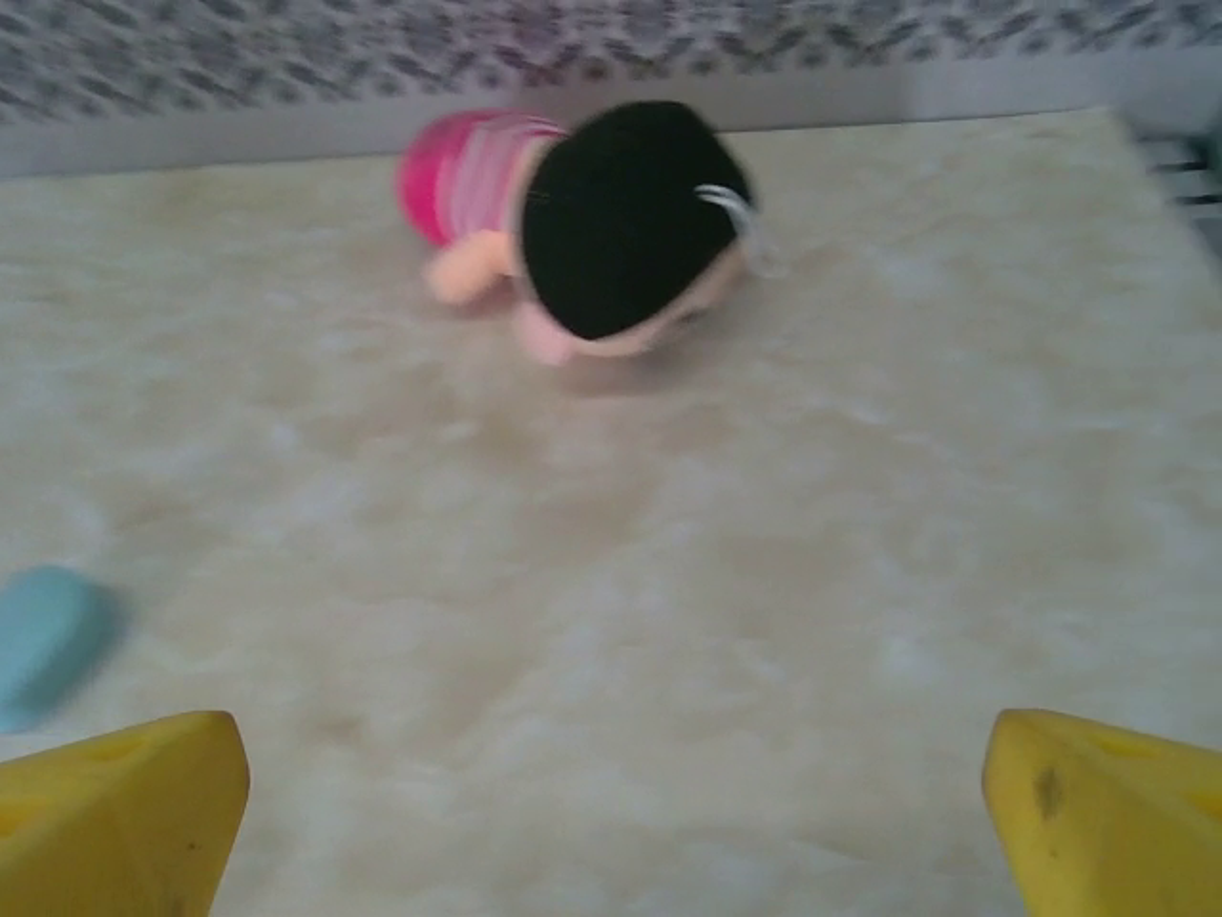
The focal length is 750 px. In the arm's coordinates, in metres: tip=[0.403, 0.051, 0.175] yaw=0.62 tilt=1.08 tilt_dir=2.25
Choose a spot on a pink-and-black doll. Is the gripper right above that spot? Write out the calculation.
Pink-and-black doll: pixel (594, 218)
Going straight down, the gripper lands at: (665, 902)
Error right in the image ~ -0.016 m
Error up in the image ~ 0.226 m
Image right, in the arm's axes = (cos(yaw), sin(yaw)) = (cos(0.62), sin(0.62)) = (0.814, 0.581)
Image up, in the arm's axes = (-sin(yaw), cos(yaw)) = (-0.581, 0.814)
Move = error right * image right + error up * image up = -0.016 * (0.814, 0.581) + 0.226 * (-0.581, 0.814) = (-0.144, 0.175) m
Goal = tip + move = (0.403, 0.051) + (-0.144, 0.175) = (0.259, 0.226) m
Length of the move = sqrt((-0.144)**2 + 0.175**2) = 0.227 m
Lined up (within 0.02 m)? 0.227 >= 0.02, so no
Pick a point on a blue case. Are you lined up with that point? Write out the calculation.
Blue case: pixel (42, 640)
Going straight down, the gripper lands at: (665, 902)
Error right in the image ~ -0.214 m
Error up in the image ~ 0.078 m
Image right, in the arm's axes = (cos(yaw), sin(yaw)) = (cos(0.62), sin(0.62)) = (0.814, 0.581)
Image up, in the arm's axes = (-sin(yaw), cos(yaw)) = (-0.581, 0.814)
Move = error right * image right + error up * image up = -0.214 * (0.814, 0.581) + 0.078 * (-0.581, 0.814) = (-0.220, -0.061) m
Goal = tip + move = (0.403, 0.051) + (-0.220, -0.061) = (0.183, -0.010) m
Length of the move = sqrt((-0.220)**2 + (-0.061)**2) = 0.228 m
Lined up (within 0.02 m)? 0.228 >= 0.02, so no
